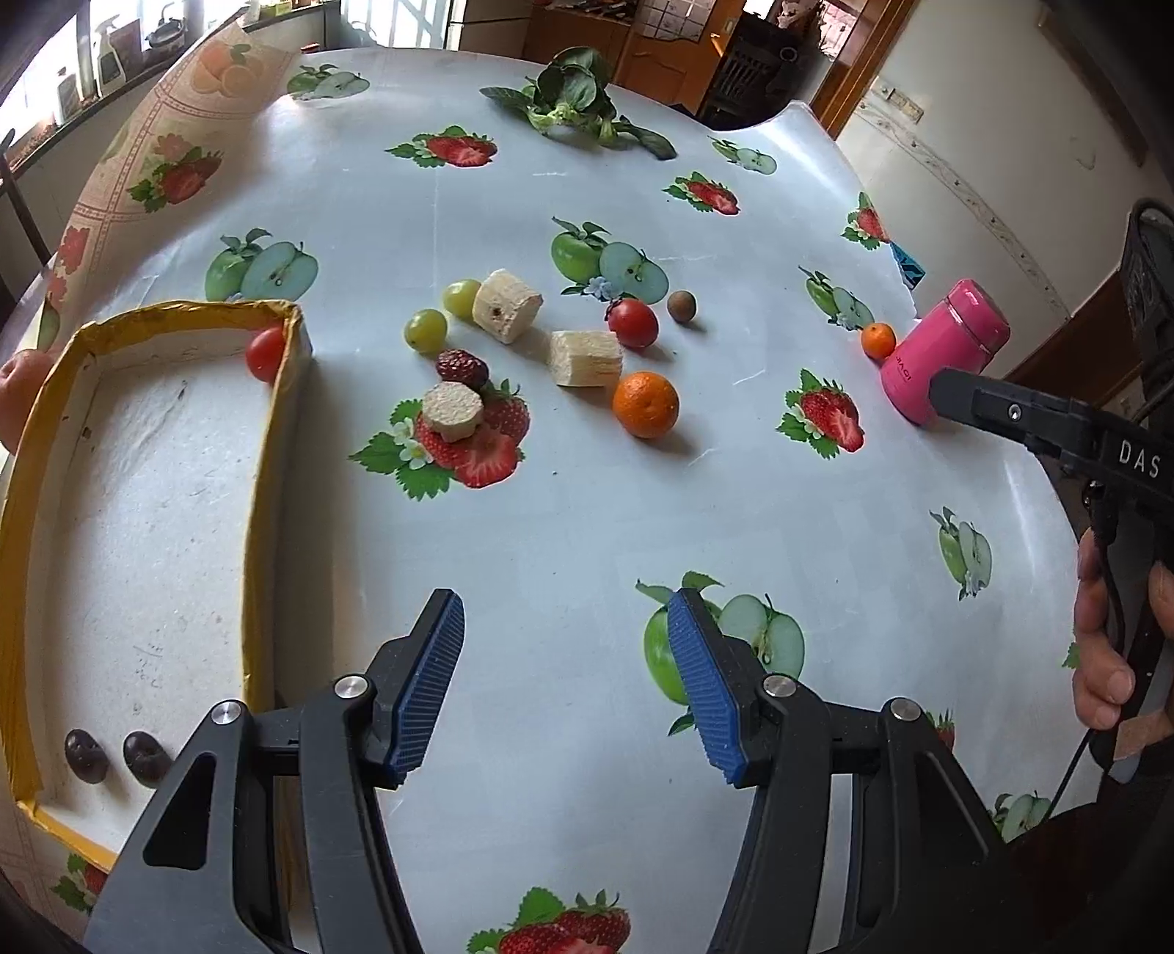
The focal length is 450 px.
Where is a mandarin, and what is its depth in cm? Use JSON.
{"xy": [646, 404], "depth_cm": 22.9}
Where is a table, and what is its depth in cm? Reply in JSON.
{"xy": [551, 514], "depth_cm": 22.1}
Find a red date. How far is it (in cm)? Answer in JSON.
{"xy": [461, 366], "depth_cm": 22.7}
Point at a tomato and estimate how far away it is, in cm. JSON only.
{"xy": [632, 323], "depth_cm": 26.5}
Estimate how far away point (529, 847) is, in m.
0.146
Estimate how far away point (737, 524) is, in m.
0.236
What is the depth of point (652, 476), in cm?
24.1
